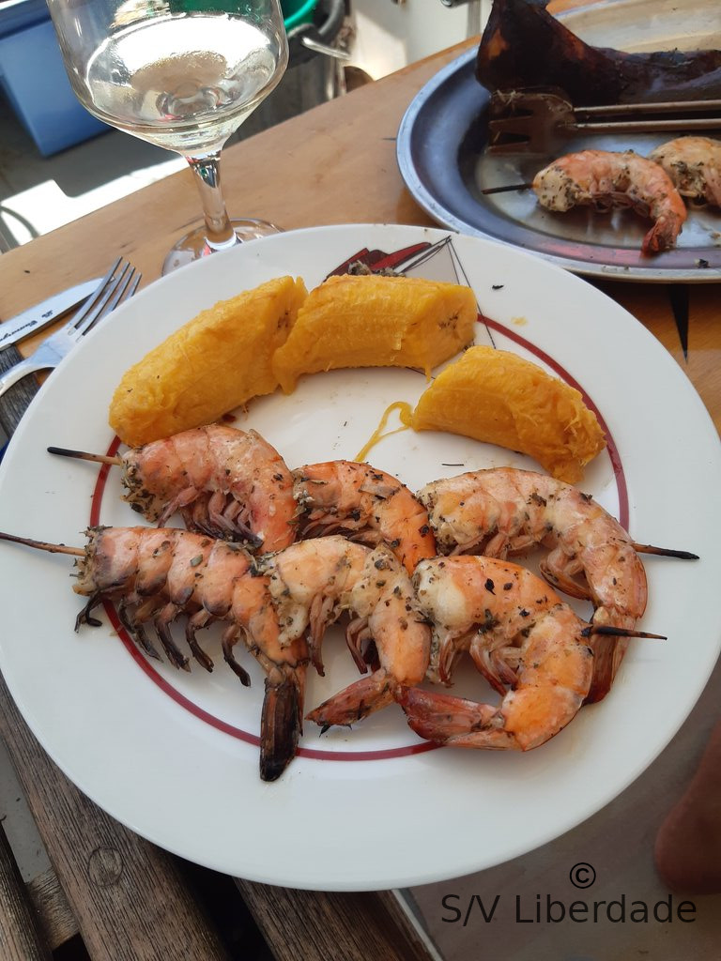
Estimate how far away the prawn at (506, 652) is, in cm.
22.1
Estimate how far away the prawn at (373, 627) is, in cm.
22.9
